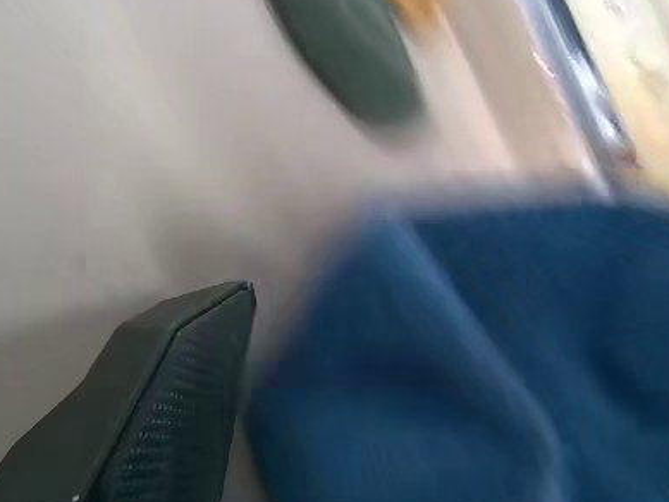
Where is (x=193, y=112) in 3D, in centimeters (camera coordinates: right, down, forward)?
(-2.4, -2.4, 12.2)

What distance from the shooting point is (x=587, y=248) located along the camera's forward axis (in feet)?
0.443

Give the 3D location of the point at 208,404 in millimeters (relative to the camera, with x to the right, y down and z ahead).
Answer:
(-15, 19, 85)

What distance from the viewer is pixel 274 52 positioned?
15.6 centimetres

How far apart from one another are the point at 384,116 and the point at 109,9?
0.089 m

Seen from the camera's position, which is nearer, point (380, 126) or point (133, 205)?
point (133, 205)

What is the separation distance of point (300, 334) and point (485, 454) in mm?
36

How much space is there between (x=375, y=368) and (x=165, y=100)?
2.24 inches

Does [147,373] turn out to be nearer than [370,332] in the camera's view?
Yes

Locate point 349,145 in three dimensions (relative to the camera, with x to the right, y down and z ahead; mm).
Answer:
(4, -26, 169)

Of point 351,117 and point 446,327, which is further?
point 351,117

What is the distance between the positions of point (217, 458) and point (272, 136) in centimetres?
7.3

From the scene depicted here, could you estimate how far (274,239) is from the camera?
123 mm

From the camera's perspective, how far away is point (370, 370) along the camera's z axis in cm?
10.7

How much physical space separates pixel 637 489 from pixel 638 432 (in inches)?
0.43

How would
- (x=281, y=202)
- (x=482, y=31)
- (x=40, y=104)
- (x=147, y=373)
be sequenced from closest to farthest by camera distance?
(x=147, y=373) < (x=40, y=104) < (x=281, y=202) < (x=482, y=31)

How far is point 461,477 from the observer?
0.095m

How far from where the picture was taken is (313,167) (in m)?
0.149

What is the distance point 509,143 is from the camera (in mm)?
322

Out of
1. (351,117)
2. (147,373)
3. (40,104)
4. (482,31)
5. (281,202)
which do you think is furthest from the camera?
(482,31)

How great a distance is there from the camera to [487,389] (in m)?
0.102

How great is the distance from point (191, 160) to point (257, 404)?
0.042 meters

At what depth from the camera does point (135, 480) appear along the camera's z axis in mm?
66
